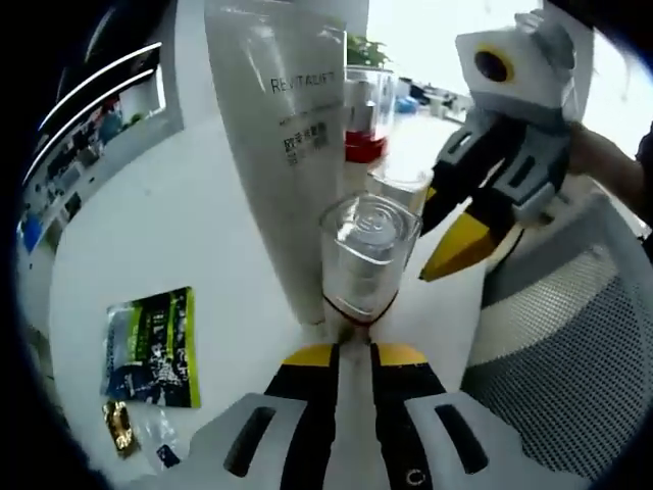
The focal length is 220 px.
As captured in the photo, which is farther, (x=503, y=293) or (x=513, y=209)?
(x=503, y=293)

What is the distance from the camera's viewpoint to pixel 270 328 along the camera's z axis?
15.8cm

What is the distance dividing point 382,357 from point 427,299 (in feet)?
0.35

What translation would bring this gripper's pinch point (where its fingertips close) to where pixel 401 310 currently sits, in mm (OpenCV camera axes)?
(48, 0, 50)

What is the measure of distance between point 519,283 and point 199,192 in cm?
45.8

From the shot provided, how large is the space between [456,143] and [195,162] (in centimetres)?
50.7

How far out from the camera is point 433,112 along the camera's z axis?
2.515ft

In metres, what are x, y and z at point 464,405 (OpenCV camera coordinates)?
(0.037, 0.049, 0.048)

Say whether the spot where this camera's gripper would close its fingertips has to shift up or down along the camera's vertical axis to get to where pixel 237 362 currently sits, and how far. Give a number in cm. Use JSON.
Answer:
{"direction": "down", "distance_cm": 3.6}

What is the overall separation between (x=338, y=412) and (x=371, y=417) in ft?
0.08

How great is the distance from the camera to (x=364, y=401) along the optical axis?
12.4 cm

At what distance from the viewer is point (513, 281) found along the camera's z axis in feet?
0.58

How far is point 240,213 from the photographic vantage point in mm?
250

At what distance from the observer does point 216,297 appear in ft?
0.56

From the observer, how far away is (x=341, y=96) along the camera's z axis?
0.210 feet

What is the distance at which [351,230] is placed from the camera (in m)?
0.07

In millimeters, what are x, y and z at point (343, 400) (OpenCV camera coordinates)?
(-3, 104, 125)

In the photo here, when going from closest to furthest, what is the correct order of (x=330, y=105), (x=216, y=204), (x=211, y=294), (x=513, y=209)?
(x=330, y=105) → (x=513, y=209) → (x=211, y=294) → (x=216, y=204)

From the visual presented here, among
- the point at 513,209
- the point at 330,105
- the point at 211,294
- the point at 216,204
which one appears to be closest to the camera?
the point at 330,105

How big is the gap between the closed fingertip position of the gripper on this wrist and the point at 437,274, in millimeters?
66

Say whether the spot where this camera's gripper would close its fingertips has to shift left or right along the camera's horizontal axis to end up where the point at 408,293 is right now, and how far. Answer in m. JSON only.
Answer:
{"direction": "right", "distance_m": 0.057}

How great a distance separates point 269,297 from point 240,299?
28 millimetres

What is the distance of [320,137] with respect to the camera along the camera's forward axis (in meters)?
0.06

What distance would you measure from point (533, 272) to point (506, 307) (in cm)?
4.7

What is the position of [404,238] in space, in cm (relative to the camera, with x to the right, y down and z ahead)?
(1.8, -0.4, 6.7)

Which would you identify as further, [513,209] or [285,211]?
[513,209]

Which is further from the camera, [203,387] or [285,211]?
[203,387]
